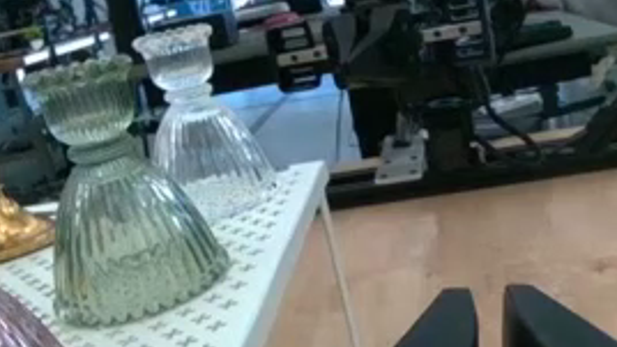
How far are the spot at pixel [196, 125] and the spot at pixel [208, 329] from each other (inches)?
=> Approx. 6.1 inches
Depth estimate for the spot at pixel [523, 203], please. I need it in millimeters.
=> Approx. 684 millimeters
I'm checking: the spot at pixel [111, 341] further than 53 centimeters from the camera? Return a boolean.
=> False
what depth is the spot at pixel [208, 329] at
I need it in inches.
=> Approx. 10.3 inches
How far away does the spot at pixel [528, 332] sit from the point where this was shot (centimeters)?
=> Approx. 8.6 centimeters
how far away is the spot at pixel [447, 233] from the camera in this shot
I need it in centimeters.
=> Approx. 65.2 centimeters
